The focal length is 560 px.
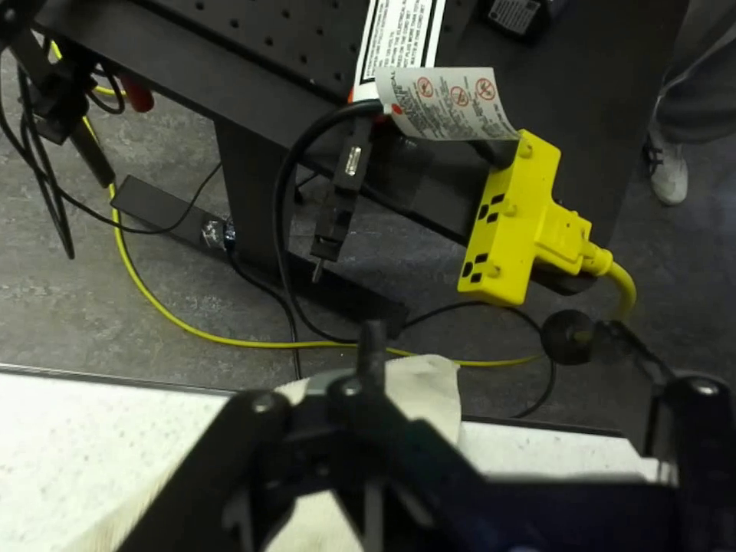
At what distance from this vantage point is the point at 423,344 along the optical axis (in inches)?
48.37

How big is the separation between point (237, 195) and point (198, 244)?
354 mm

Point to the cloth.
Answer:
(425, 387)

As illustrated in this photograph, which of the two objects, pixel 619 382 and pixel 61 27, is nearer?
pixel 619 382

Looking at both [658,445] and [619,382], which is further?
[619,382]

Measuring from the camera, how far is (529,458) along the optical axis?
0.915 feet

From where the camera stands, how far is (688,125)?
135.3cm

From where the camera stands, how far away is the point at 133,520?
246 mm

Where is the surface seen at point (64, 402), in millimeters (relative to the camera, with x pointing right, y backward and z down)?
(-135, -255, 57)

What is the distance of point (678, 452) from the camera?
0.092 meters

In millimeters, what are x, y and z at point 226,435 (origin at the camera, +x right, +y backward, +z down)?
(-26, -106, 30)

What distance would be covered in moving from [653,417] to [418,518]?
0.233 feet

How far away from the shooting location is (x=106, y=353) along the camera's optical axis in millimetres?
1144

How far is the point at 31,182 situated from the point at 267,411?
4.291 ft

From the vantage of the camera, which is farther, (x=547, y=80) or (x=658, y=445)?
(x=547, y=80)

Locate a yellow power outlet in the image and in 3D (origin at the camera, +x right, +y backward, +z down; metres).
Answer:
[514, 223], at (0.092, -0.350, -0.033)

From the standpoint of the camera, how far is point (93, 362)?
113.7 cm

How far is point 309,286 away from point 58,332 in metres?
0.505

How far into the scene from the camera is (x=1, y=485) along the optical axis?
242 millimetres
